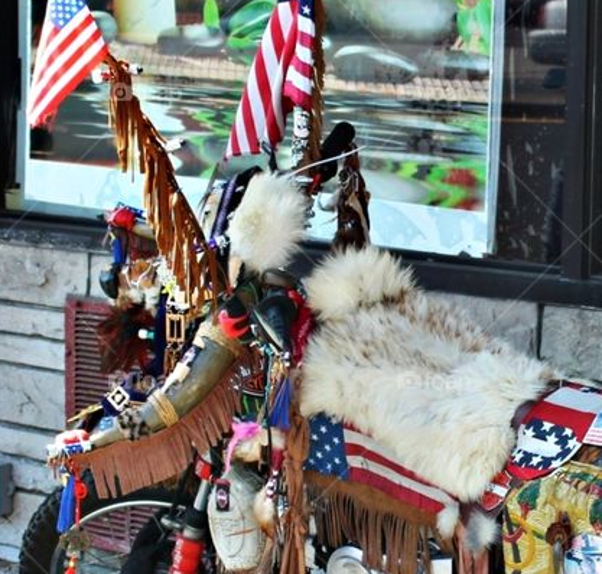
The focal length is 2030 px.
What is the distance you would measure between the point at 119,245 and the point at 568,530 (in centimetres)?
161

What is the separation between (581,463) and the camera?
4.68 m

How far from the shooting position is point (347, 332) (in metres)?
5.09

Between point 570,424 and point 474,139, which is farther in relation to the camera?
point 474,139

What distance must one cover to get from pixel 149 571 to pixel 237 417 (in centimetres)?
57

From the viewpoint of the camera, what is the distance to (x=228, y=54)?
23.3 ft

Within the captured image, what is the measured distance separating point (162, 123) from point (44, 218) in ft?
2.10

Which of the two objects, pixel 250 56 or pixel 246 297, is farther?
pixel 250 56

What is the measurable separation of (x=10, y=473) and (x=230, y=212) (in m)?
2.64

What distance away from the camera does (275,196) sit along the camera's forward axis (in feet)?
16.6

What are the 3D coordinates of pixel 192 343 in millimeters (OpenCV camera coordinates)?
(-279, 147, 5262)

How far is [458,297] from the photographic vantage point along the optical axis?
20.9ft

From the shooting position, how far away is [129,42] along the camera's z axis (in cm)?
741

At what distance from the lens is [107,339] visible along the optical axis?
5564 millimetres

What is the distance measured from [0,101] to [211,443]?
2.82m

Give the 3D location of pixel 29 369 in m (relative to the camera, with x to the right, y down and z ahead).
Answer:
(-0.99, 0.30, 7.45)

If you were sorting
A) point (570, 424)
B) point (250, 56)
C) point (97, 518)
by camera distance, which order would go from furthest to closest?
point (250, 56), point (97, 518), point (570, 424)

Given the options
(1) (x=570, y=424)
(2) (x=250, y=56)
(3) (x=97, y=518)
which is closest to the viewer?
(1) (x=570, y=424)

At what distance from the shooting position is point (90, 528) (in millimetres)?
5836

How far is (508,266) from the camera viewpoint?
6313mm

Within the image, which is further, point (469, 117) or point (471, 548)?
point (469, 117)

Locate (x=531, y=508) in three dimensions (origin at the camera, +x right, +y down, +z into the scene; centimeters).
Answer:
(54, 52, 472)

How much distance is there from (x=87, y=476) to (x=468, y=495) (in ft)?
4.24
